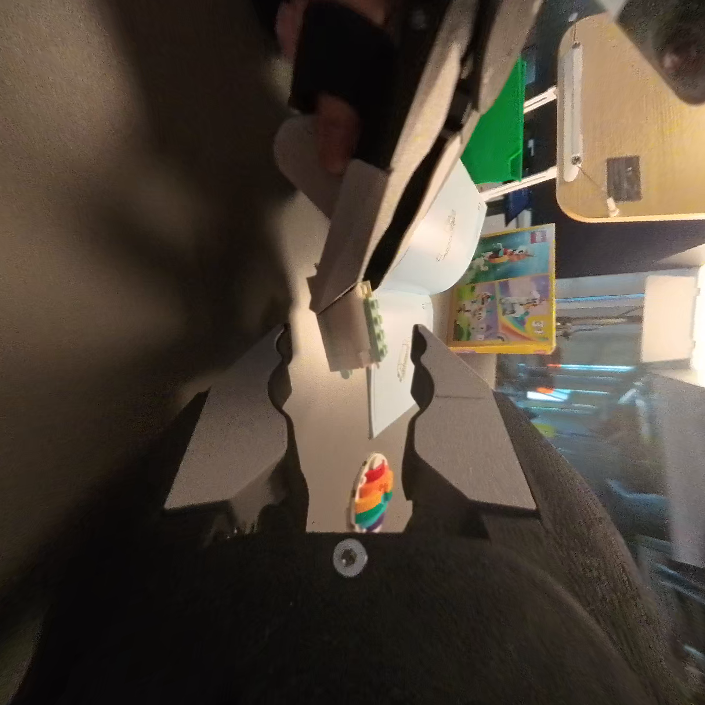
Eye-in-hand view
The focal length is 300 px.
1. I want to know how far the spot at pixel x=521, y=339 is from the camera. Measure in cm.
Roughly 42.0cm.
2. How far is the spot at pixel x=59, y=172 from where the picture was taken? Measure in cm.
Roughly 8.1cm.
3. If you measured straight from the spot at pixel x=369, y=248 to the spot at pixel x=59, y=172 with a ruler, what would you get? Measure in cm.
Roughly 9.5cm.
4. Compare the depth of the spot at pixel x=369, y=248 and the spot at pixel x=675, y=541; which is closer to the camera?
The spot at pixel x=369, y=248.
5. is the spot at pixel x=32, y=147 nearer to camera compared to the spot at pixel x=266, y=173
Yep.
